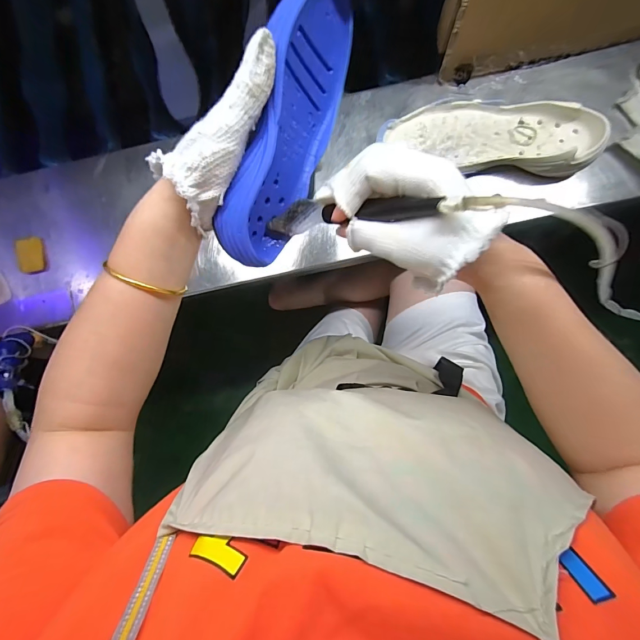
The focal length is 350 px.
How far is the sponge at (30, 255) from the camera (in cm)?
53.2
